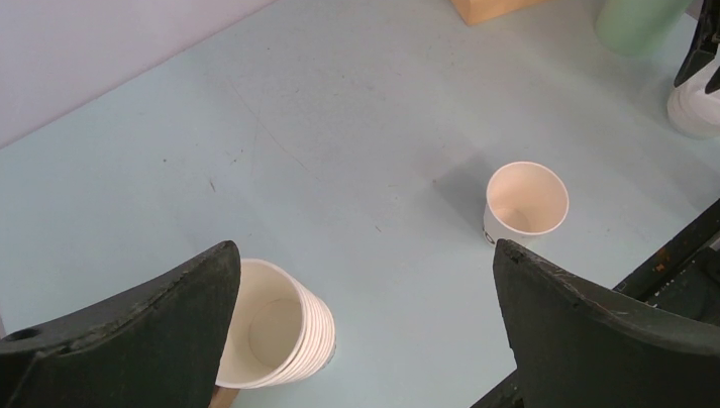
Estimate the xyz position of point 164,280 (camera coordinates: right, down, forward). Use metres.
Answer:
(-0.047, 0.018, 0.106)

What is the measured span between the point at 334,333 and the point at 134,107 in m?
0.496

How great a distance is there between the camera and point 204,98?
698 millimetres

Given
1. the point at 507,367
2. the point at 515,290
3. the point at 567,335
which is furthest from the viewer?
the point at 507,367

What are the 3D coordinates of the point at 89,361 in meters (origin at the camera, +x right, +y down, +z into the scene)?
(-0.044, 0.025, 0.071)

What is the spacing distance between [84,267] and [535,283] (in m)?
0.651

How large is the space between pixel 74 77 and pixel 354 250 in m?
0.518

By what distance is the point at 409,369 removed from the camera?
20.21 inches

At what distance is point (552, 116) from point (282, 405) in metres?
0.537

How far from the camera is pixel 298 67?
0.708m

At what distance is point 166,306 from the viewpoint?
0.315 ft

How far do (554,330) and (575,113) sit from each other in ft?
2.036

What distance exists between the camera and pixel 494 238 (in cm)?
53.7

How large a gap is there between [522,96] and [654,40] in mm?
219

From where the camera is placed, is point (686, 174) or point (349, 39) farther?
point (349, 39)

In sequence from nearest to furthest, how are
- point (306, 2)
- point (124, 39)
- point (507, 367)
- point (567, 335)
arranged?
point (567, 335) → point (507, 367) → point (124, 39) → point (306, 2)

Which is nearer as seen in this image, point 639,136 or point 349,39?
point 639,136

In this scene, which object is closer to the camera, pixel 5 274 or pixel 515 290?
pixel 515 290

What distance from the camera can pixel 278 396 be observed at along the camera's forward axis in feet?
1.684

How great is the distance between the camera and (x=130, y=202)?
0.635m

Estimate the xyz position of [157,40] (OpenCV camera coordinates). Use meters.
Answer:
(-0.331, -0.267, 0.709)

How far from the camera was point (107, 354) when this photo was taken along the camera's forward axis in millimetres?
76

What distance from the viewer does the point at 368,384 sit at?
20.09 inches
